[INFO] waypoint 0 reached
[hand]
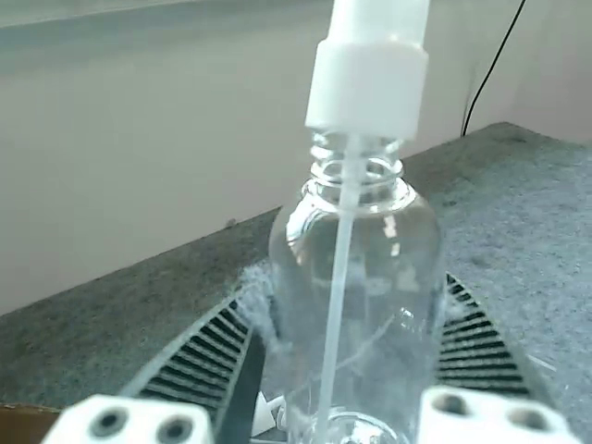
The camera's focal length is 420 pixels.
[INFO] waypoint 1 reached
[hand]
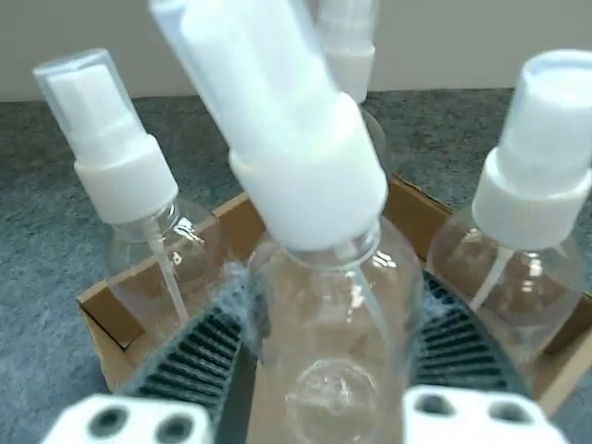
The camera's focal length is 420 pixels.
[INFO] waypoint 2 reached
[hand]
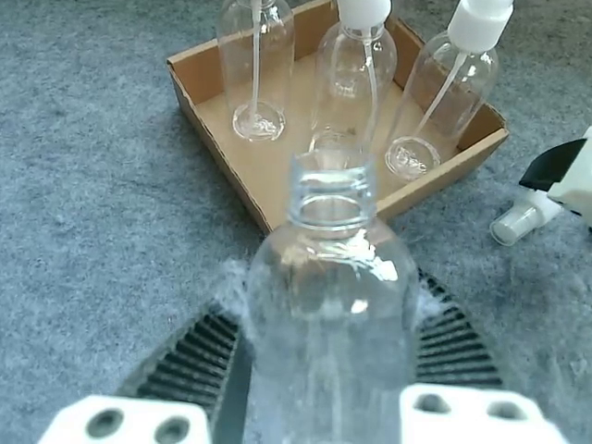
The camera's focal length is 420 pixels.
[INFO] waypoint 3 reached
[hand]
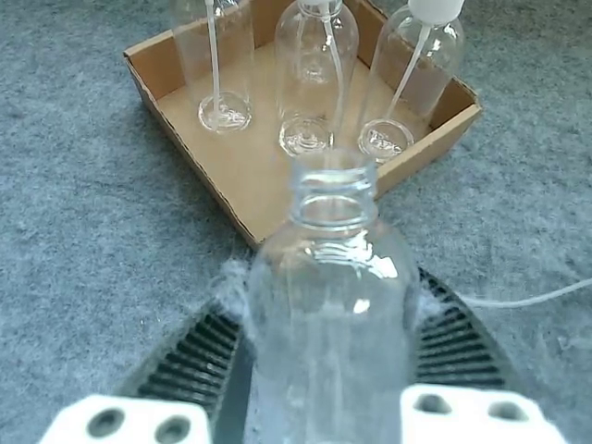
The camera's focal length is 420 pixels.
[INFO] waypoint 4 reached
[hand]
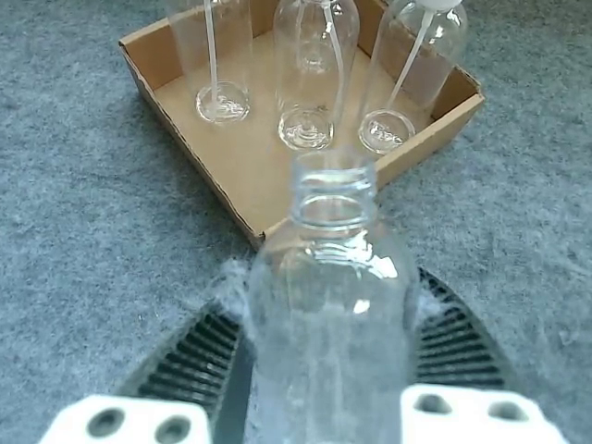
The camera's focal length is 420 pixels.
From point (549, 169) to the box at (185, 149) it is 228 millimeters.
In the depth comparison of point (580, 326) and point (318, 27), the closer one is point (318, 27).
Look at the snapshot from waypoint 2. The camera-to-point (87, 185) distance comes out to 267 millimeters.
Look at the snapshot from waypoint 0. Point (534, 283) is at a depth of 367 millimeters.
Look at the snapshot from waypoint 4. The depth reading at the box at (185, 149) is 241 millimeters.
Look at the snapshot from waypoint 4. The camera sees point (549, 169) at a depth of 269 millimeters.
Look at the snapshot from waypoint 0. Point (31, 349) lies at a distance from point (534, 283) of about 448 millimeters.
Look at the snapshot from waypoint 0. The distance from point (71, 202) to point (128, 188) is 52 millimeters.
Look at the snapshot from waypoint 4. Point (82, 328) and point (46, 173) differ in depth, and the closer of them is point (82, 328).
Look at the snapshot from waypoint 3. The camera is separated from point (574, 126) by 292 millimeters.
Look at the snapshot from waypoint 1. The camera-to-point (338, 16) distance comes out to 136 millimeters.
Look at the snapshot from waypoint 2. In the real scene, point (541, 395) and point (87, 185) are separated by 291 millimeters, point to point.
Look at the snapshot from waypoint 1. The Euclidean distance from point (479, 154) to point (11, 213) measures 332 millimeters.
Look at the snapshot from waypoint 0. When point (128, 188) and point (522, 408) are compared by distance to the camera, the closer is point (522, 408).
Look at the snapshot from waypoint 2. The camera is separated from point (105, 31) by 329 millimeters.
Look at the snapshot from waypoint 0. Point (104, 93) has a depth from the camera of 378 millimeters.
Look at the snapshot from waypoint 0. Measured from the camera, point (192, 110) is 423 millimeters away.
